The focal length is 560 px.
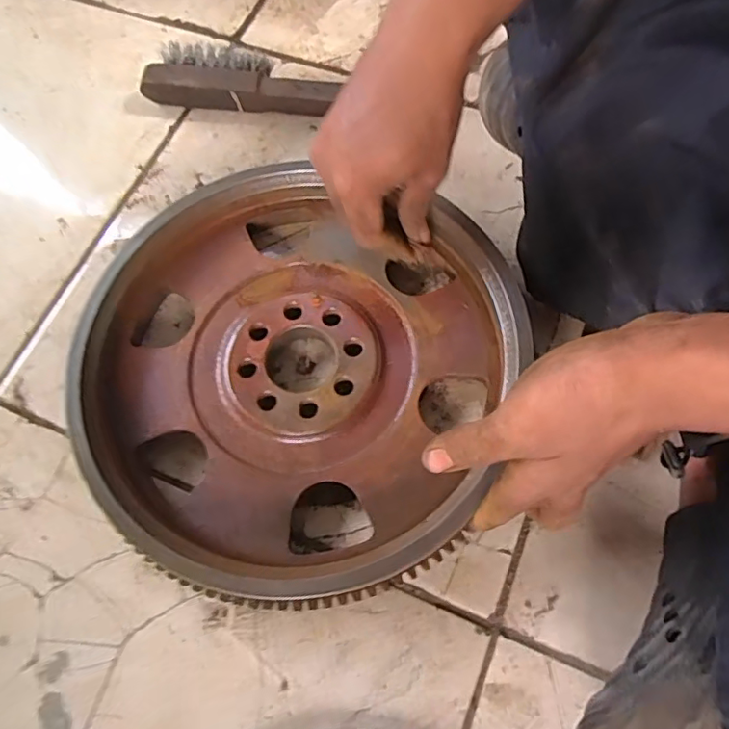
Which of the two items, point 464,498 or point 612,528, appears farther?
point 612,528

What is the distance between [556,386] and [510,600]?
7.77 inches

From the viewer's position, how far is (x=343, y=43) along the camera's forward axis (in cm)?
55.3

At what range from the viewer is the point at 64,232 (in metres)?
0.48

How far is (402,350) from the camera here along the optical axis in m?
0.40

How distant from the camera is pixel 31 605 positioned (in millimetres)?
368

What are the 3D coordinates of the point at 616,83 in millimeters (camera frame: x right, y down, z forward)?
(142, -158, 313)

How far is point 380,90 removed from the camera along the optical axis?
12.04 inches

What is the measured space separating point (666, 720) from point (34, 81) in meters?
0.70

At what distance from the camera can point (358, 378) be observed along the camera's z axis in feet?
1.29

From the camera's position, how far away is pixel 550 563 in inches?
14.26

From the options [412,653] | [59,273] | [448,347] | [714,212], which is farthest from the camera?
[59,273]

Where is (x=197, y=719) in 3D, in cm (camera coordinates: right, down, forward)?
(-10.2, 21.7, 34.1)

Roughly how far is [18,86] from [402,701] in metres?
0.63

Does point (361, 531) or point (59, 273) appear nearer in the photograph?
point (361, 531)

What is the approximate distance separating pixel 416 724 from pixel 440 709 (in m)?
0.02

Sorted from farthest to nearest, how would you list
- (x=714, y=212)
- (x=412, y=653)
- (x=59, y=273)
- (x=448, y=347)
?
(x=59, y=273), (x=448, y=347), (x=412, y=653), (x=714, y=212)

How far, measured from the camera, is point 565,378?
0.725 ft

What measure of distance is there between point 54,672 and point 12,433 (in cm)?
16.9

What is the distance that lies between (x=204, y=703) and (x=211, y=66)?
51.5 centimetres

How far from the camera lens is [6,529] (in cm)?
38.6

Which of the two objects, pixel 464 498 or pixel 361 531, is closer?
pixel 464 498

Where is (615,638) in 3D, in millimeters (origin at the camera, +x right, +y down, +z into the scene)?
(155, 170, 344)
